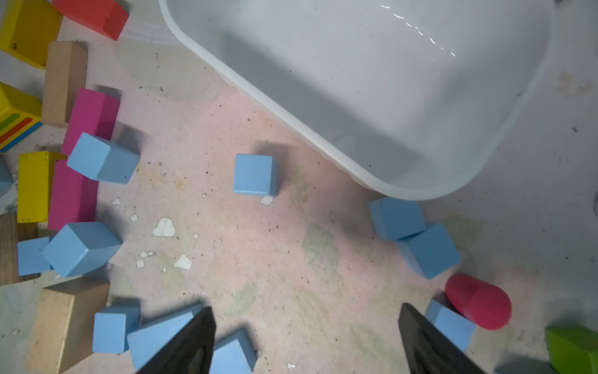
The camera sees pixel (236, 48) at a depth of 20.7 cm.
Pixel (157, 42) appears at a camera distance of 21.3 cm.
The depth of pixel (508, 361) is 17.4 cm.
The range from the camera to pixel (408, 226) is 15.7 cm.
